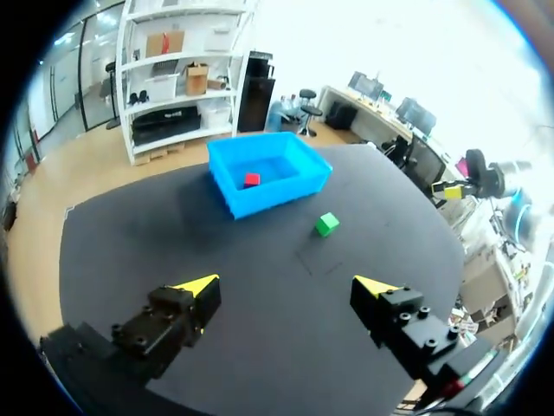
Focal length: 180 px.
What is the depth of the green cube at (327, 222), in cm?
35.2
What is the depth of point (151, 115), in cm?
120.2
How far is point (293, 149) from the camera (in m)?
0.456
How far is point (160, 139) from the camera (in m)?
1.309
